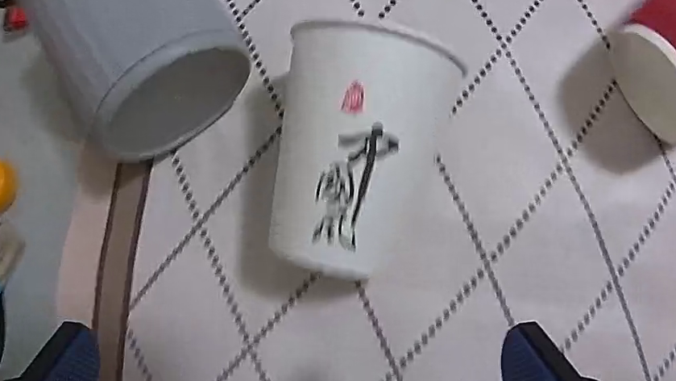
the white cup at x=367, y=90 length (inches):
3.5
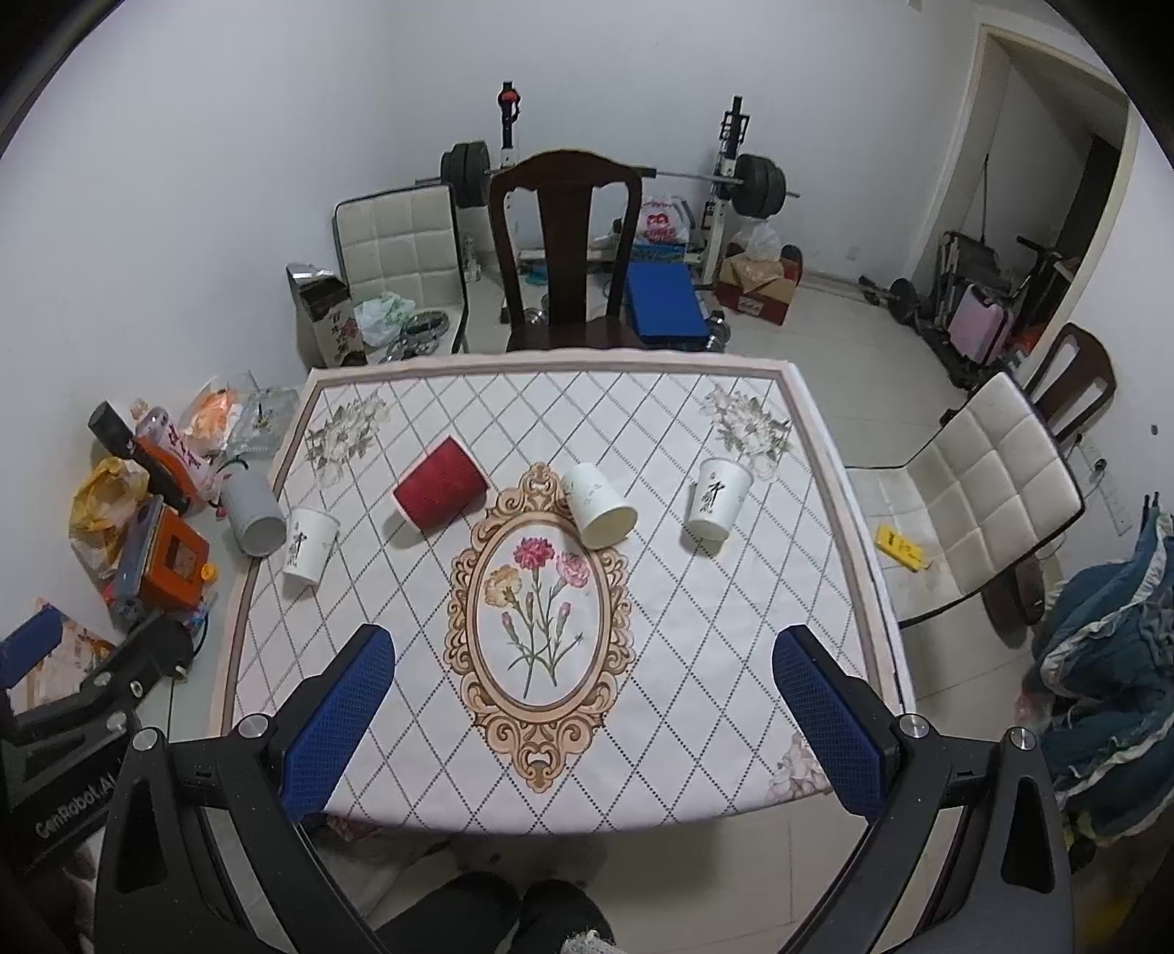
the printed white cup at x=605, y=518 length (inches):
4.1
